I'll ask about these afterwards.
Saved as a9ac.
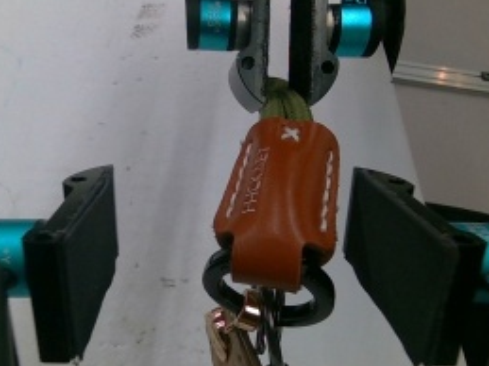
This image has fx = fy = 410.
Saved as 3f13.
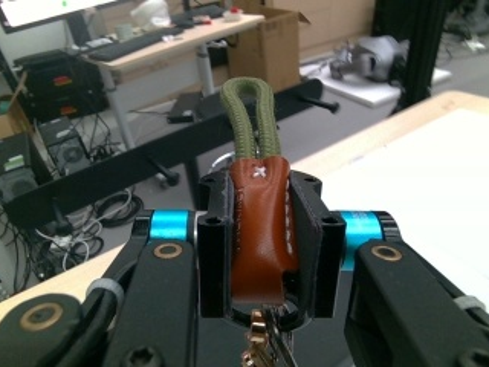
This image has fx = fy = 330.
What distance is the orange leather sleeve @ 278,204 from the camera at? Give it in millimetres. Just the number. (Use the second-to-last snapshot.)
85
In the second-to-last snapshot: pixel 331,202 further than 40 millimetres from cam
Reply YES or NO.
YES
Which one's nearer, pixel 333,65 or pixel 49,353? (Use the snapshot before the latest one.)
pixel 49,353
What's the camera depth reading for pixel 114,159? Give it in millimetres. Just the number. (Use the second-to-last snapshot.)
269
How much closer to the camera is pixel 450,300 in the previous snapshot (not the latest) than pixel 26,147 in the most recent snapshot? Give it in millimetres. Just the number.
1259
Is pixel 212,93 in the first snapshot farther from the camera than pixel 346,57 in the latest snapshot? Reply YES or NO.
NO
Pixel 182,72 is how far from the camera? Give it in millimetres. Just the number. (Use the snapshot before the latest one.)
323
